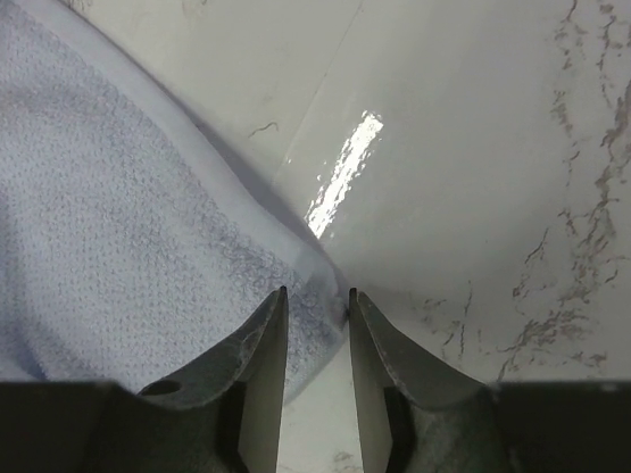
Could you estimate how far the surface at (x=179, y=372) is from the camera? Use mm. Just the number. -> 85
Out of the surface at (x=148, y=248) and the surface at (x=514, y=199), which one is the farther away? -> surface at (x=148, y=248)
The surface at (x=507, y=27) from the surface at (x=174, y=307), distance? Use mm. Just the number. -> 154
